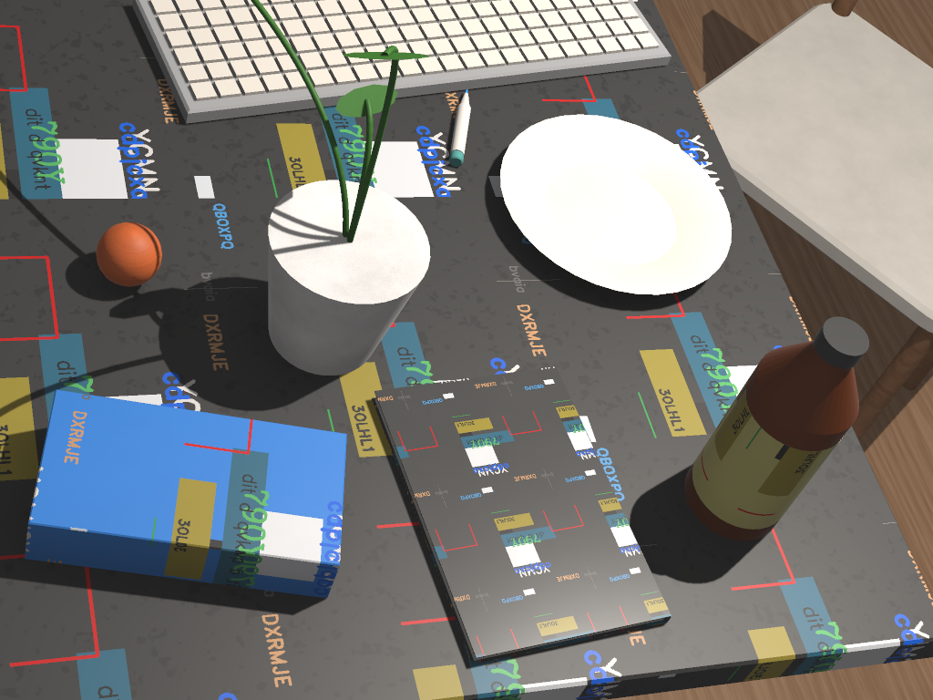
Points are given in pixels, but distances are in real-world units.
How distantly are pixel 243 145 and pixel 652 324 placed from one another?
330 millimetres

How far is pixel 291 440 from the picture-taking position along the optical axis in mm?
969

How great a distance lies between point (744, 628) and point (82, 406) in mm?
441

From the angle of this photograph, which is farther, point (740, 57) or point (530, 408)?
point (740, 57)

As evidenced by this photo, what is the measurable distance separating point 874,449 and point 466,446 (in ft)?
4.635

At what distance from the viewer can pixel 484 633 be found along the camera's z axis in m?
0.956

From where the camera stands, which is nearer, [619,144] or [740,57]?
[619,144]

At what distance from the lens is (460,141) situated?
4.000 feet

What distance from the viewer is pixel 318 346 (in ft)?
3.365

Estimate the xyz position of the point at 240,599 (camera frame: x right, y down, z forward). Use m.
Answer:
(-0.134, 0.148, 0.938)

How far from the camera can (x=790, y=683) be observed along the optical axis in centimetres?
202.6

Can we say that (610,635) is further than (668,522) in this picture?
No

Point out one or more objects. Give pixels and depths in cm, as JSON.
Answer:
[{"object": "book", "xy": [517, 513], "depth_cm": 101.8}, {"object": "keyboard", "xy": [456, 36], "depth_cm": 129.1}]

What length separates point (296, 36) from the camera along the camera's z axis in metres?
1.240

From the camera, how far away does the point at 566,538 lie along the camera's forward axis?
1016 millimetres

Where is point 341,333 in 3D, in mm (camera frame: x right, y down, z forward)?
(-80, -11, 1008)

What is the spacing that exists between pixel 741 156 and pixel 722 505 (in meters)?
0.959

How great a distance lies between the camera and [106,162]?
1125 millimetres
